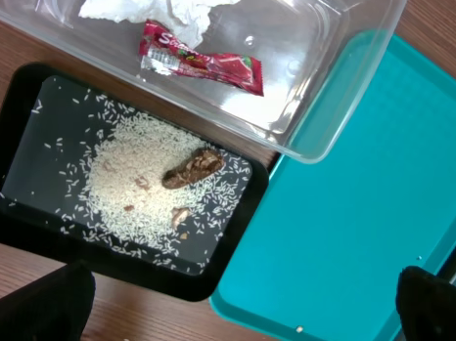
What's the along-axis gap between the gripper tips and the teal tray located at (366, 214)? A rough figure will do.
11 inches
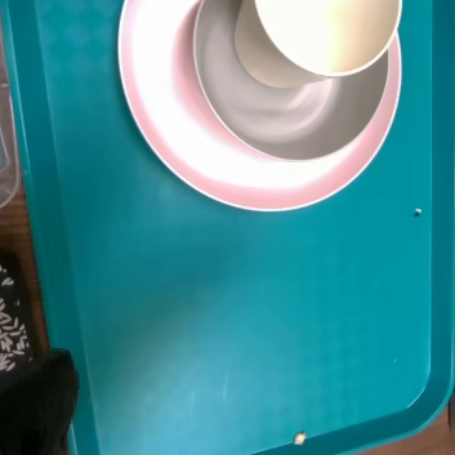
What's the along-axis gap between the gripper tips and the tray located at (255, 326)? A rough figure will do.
7 inches
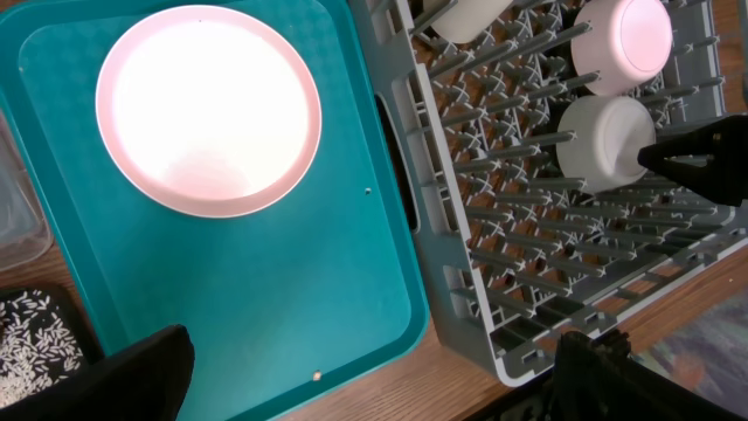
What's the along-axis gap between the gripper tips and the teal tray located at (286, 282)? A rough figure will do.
10 inches
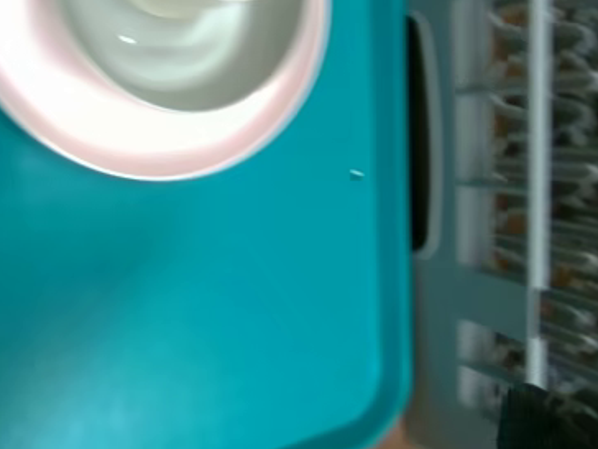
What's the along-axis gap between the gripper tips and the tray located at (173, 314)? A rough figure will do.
7 inches
